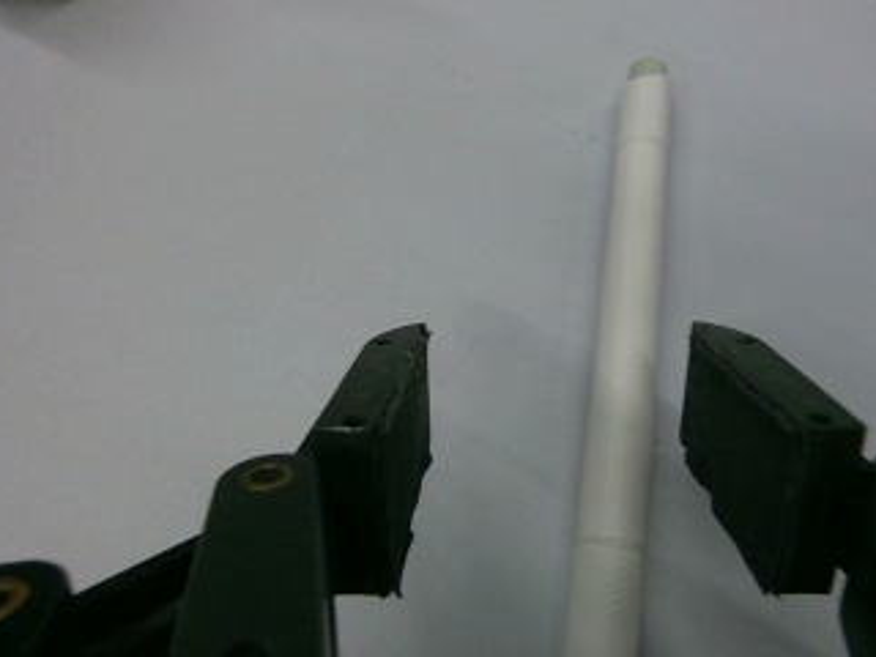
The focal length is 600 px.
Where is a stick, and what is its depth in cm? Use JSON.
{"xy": [628, 357], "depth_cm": 12.3}
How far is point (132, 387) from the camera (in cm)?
13.6
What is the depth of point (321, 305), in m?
0.14
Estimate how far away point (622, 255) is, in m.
0.13
